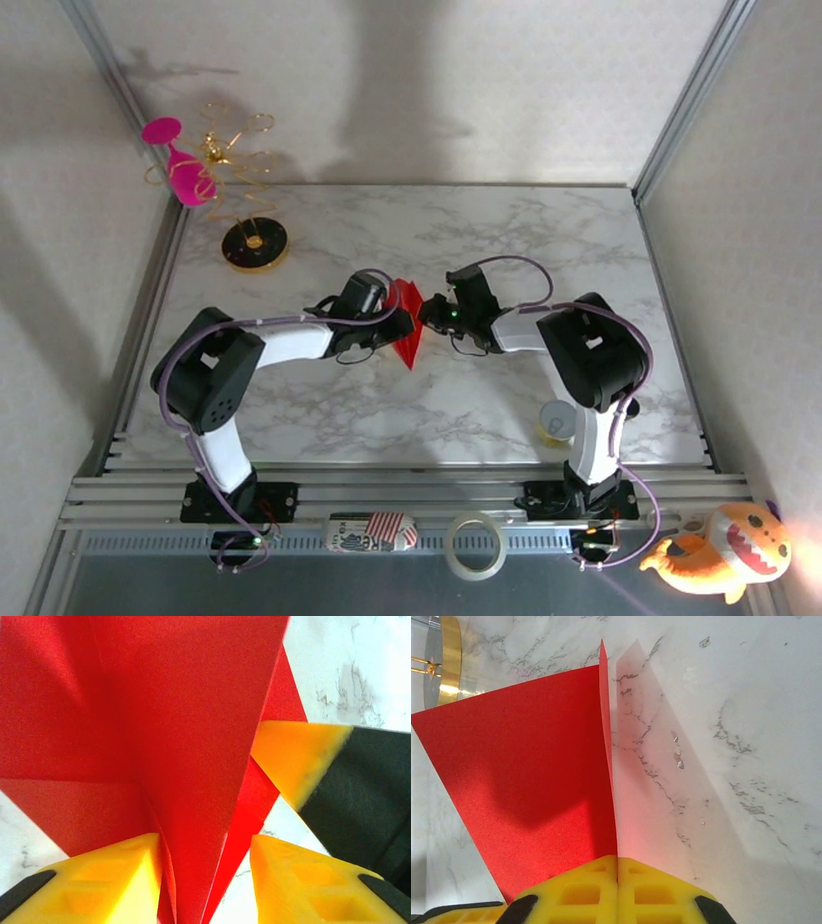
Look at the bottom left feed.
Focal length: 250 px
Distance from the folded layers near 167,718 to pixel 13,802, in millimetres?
56 mm.

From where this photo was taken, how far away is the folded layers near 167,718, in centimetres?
8 cm.

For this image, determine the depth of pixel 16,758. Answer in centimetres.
8 cm.

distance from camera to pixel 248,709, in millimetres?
71 mm.

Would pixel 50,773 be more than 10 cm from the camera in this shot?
No.

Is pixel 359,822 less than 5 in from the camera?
Yes.

